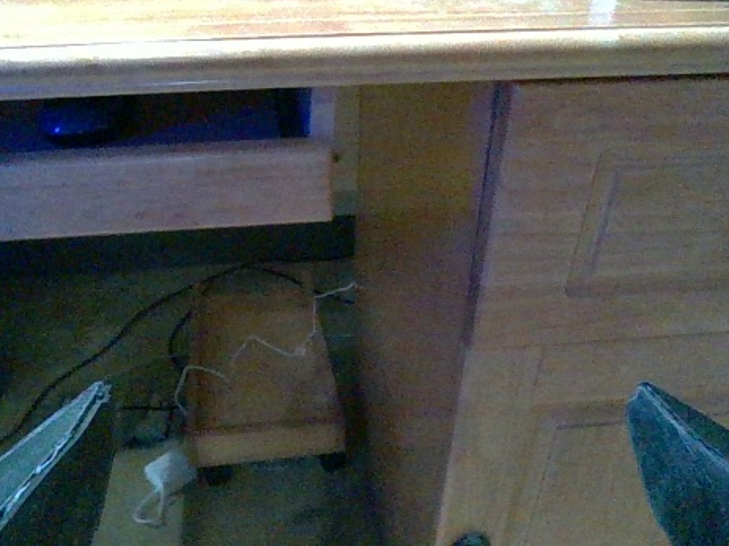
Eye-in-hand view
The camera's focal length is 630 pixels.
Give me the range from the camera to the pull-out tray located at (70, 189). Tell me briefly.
Looks like 326 mm.
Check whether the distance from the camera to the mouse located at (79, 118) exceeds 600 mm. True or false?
false
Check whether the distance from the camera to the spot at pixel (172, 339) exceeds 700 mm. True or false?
true
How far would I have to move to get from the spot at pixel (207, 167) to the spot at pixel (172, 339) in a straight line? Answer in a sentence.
I'd say 1032 mm.
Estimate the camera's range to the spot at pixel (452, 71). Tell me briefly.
334 mm, roughly.
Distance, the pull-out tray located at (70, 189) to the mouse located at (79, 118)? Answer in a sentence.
That's roughly 39 mm.
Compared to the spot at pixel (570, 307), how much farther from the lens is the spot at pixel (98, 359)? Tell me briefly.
Looks like 788 mm.
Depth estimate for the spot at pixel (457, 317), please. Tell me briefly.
About 487 mm.
